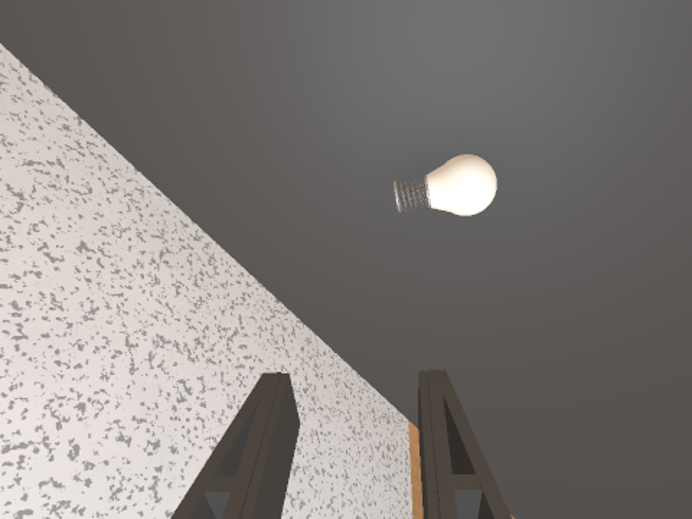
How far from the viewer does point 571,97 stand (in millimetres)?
165

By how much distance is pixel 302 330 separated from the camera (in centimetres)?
54.8

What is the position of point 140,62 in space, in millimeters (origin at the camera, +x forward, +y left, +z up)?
(175, 78, 76)

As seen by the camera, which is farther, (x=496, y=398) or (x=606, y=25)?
(x=496, y=398)

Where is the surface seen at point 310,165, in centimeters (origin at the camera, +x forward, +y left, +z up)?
(19.3, 1.5, 4.2)

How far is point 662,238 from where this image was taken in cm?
19.8

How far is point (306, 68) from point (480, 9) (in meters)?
0.068

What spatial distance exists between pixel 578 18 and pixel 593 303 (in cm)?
14.5

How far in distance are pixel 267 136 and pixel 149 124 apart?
0.049 metres

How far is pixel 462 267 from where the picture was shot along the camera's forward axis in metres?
0.218

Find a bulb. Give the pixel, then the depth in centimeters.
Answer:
(451, 188), 16.9 centimeters

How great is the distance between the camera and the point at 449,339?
0.248 meters

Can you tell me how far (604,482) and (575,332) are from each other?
182mm

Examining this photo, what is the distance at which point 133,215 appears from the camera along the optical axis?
419 millimetres

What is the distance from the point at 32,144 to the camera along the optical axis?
14.61 inches

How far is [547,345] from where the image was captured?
0.246m
